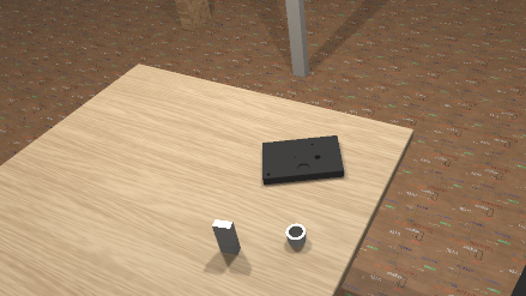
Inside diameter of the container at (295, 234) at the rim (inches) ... 1.0
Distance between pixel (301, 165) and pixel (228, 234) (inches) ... 9.4
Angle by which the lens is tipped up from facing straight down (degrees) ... 49
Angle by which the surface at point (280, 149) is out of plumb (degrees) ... 90
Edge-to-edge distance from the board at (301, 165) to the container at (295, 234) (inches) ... 5.1
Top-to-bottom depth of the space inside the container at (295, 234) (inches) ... 0.8
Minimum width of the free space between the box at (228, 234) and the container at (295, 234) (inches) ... 3.3
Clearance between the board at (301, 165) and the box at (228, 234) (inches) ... 6.2
